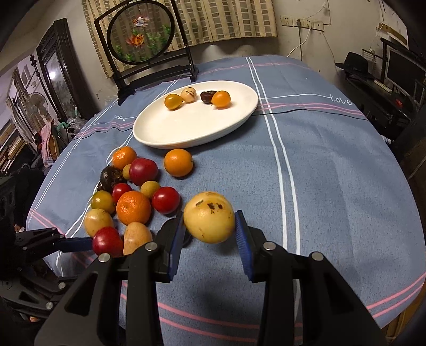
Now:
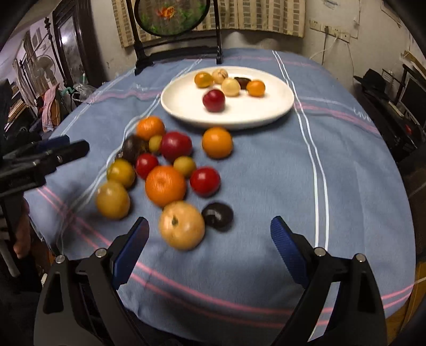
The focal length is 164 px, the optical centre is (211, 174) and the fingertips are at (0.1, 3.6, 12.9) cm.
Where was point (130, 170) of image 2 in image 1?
[110, 198]
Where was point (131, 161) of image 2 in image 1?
[109, 190]
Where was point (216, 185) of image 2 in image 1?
[176, 202]
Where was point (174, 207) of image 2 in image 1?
[128, 227]
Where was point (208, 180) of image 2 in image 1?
[166, 198]
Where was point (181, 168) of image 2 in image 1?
[145, 190]
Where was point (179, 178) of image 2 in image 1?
[144, 200]
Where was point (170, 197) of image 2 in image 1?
[133, 218]
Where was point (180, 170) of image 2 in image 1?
[145, 192]
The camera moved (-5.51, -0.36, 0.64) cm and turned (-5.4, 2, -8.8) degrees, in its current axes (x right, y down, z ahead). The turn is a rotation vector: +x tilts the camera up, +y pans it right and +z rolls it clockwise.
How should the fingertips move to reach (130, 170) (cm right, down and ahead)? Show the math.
Same point in image 1: (110, 198)
Lens distortion: too large to triangulate
Estimated depth ≈ 18.5 cm
Right of the camera ≈ -9.9 cm
Down from the camera ≈ -0.5 cm
Offset = (right, down, depth) - fingertips = (-9.9, -0.5, 18.5) - (0.1, 3.6, 12.9) = (-10.0, -4.1, 5.6) cm
Would the fingertips close on that exact spot? no
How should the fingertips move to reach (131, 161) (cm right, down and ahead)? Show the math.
Same point in image 1: (109, 190)
Lens distortion: too large to triangulate
Estimated depth ≈ 19.9 cm
Right of the camera ≈ -10.5 cm
Down from the camera ≈ -1.7 cm
Offset = (right, down, depth) - fingertips = (-10.5, -1.7, 19.9) - (0.1, 3.6, 12.9) = (-10.6, -5.3, 7.0) cm
Would the fingertips close on that exact spot? no
